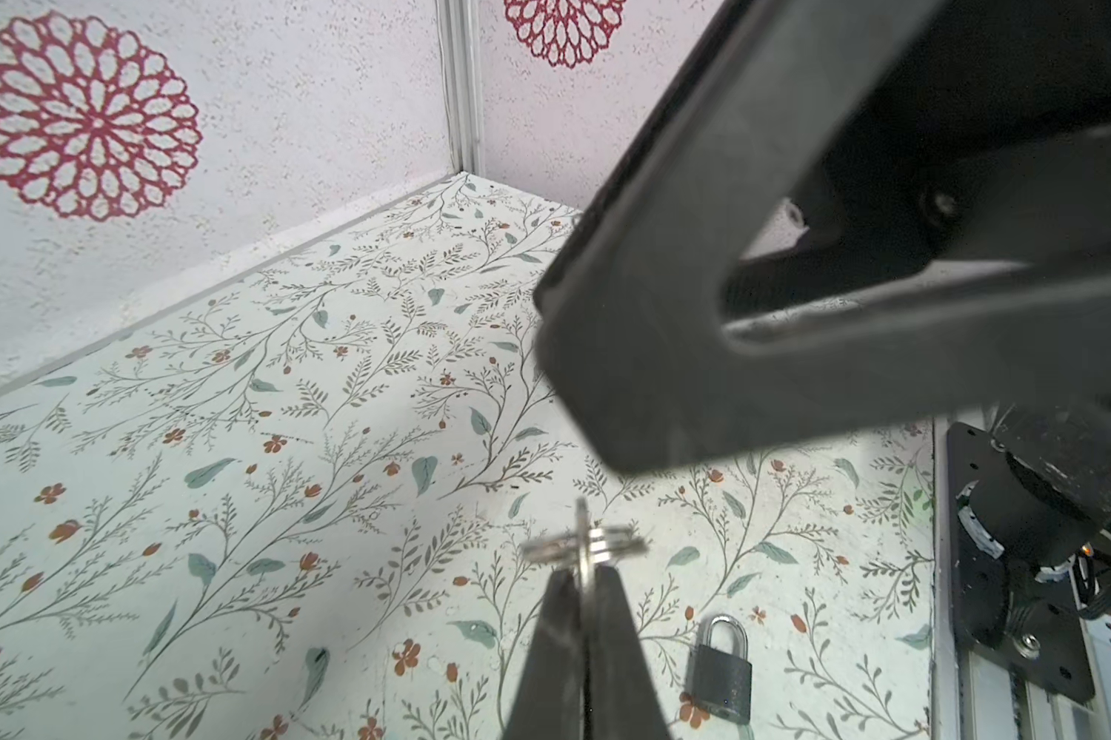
The padlock near (718, 691) is approximately 4 centimetres in width.
The padlock near (718, 691) is at a depth of 28 centimetres.
